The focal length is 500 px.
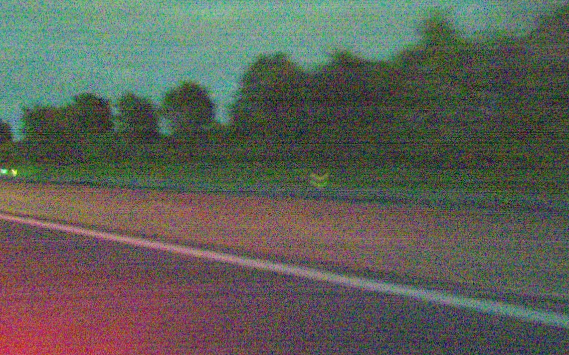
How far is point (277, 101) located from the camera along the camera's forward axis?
134 ft

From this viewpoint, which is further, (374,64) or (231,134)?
(231,134)

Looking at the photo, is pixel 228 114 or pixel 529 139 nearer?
pixel 529 139

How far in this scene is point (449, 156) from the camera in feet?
101

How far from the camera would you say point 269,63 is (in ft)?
138

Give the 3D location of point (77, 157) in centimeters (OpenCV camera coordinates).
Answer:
(-2588, -248, 6264)

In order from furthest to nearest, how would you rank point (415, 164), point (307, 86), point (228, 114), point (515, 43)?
1. point (228, 114)
2. point (307, 86)
3. point (415, 164)
4. point (515, 43)

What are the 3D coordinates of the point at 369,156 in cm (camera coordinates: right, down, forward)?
(583, -141, 3430)

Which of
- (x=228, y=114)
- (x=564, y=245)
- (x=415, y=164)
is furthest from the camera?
(x=228, y=114)

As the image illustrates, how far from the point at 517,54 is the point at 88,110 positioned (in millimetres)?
52681

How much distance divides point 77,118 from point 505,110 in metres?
50.9

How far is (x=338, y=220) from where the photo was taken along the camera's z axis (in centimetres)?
678

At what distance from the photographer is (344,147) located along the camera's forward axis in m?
35.7

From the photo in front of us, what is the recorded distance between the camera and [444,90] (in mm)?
31602

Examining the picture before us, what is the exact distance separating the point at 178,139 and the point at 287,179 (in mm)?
15732

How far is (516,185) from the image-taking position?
89.6 ft

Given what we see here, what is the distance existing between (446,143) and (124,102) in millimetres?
36083

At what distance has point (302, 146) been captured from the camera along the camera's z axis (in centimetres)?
3875

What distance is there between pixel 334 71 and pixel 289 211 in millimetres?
28918

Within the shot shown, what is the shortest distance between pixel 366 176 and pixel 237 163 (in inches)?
534

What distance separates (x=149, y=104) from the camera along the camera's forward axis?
2140 inches

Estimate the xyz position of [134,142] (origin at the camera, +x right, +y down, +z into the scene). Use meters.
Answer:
(-16.26, -3.67, 53.98)

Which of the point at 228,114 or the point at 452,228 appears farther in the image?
the point at 228,114
